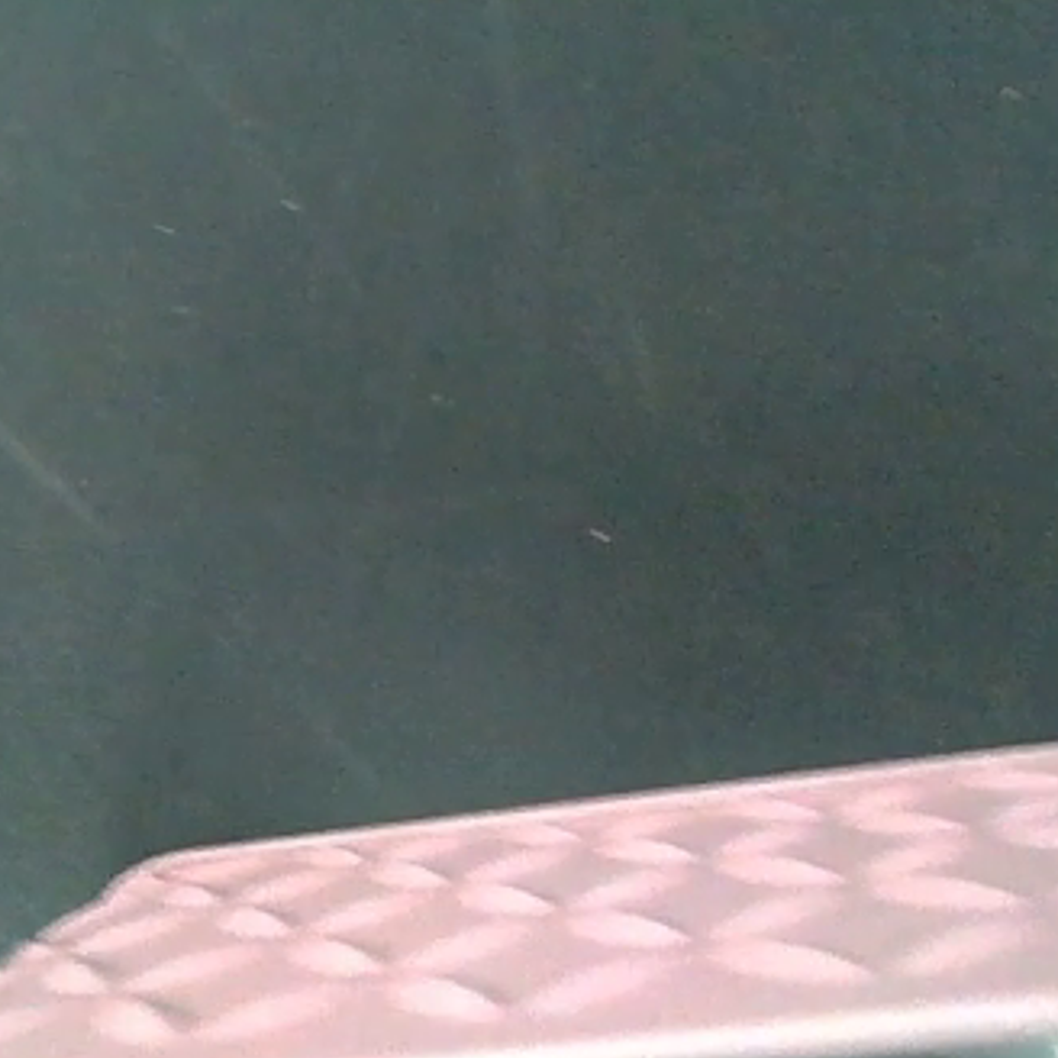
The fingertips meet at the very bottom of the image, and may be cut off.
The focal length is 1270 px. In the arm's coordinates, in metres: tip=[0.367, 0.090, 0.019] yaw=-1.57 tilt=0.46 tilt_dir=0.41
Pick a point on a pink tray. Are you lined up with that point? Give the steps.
Pink tray: at (578, 991)
Going straight down, the gripper lands at: (510, 984)
Offset right in the picture ≈ 0.011 m
Offset up in the picture ≈ 0.013 m
Picture right, in the arm's axes = (cos(yaw), sin(yaw)) = (cos(-1.57), sin(-1.57)) = (0.001, -1.000)
Picture up, in the arm's axes = (-sin(yaw), cos(yaw)) = (1.000, 0.001)
Move = offset right × picture right + offset up × picture up = 0.011 × (0.001, -1.000) + 0.013 × (1.000, 0.001) = (0.013, -0.011) m
New position = tip + move = (0.367, 0.090) + (0.013, -0.011) = (0.380, 0.079) m
Distance to move = √(0.013² + (-0.011)²) = 0.017 m
Lined up (within 0.02 m)? 0.017 < 0.02, so yes
